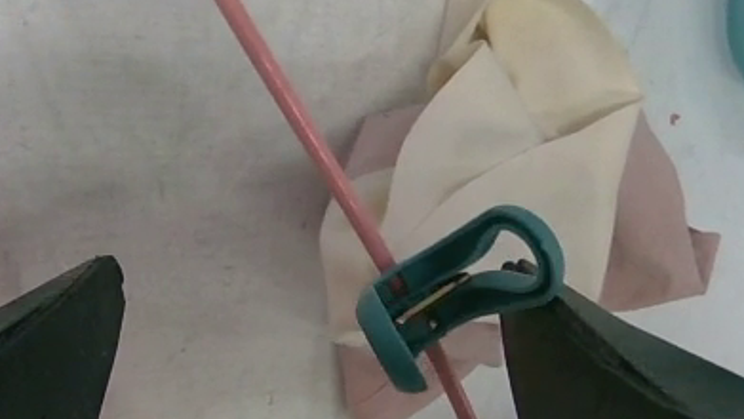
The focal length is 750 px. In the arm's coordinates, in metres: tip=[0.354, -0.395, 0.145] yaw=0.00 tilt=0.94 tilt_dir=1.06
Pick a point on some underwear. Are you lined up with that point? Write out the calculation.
Underwear: pixel (556, 111)
Where the gripper would land, going straight down: (130, 207)
Gap right in the picture ≈ 0.156 m
Gap up in the picture ≈ 0.033 m
Picture right, in the arm's axes = (cos(yaw), sin(yaw)) = (cos(0.00), sin(0.00)) = (1.000, 0.000)
Picture up, in the arm's axes = (-sin(yaw), cos(yaw)) = (0.000, 1.000)
Move = gap right · picture right + gap up · picture up = 0.156 · (1.000, 0.000) + 0.033 · (0.000, 1.000) = (0.156, 0.033) m
Goal = tip + move = (0.354, -0.395) + (0.156, 0.033) = (0.510, -0.362) m
Length of the move = √(0.156² + 0.033²) = 0.159 m
Lined up (within 0.02 m)? 0.159 ≥ 0.02, so no
